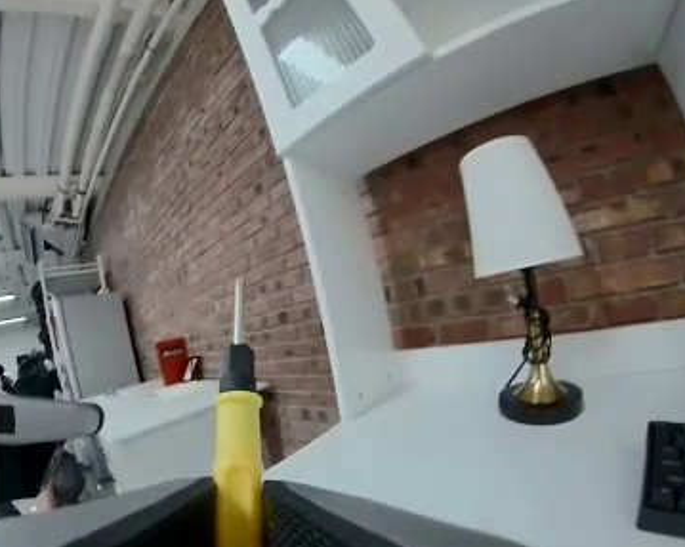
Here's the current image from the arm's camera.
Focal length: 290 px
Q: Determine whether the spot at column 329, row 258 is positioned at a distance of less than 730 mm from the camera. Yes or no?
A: yes
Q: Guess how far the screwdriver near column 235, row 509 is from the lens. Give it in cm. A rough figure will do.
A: 8 cm
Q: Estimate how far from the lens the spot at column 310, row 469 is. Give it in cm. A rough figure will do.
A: 33 cm
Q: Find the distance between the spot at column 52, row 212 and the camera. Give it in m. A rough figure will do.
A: 1.99 m
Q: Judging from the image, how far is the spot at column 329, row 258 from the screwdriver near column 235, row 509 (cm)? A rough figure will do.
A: 49 cm
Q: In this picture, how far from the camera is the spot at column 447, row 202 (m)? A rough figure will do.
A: 0.70 m
